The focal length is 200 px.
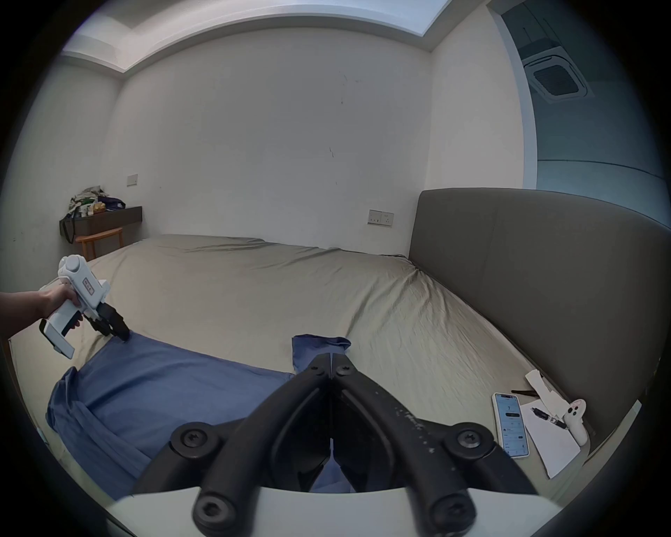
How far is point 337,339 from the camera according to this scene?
0.401m

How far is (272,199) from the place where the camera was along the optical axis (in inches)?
48.59

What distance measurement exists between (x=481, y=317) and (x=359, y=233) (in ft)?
3.067

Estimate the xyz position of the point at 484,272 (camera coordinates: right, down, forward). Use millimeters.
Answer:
(572, 13, 623)

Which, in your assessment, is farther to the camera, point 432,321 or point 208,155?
point 208,155

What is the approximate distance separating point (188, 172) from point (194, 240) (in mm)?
544

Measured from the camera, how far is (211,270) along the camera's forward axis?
28.82 inches

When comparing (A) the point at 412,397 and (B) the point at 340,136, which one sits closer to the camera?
(A) the point at 412,397

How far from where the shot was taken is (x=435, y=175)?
1113mm

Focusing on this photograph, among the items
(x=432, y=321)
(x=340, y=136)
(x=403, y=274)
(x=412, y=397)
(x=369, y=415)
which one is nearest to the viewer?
(x=369, y=415)

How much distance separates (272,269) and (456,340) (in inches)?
29.62

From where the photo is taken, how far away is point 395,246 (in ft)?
4.545

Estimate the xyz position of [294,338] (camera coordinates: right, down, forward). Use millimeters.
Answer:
(-83, 138, 377)

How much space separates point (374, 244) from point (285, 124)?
104.3 cm

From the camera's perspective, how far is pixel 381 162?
3.912 feet

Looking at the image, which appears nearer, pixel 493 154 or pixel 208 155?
pixel 493 154

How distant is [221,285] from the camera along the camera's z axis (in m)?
0.625

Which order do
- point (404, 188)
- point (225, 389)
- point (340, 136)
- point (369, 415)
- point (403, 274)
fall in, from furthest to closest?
point (404, 188) > point (340, 136) > point (403, 274) > point (225, 389) > point (369, 415)

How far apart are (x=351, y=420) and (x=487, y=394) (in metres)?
0.444

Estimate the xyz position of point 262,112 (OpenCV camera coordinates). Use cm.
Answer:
(-50.2, -107.4, 102.6)

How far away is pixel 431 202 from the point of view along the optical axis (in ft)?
3.518

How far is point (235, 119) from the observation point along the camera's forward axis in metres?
1.017

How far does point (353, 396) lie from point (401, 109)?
1612mm
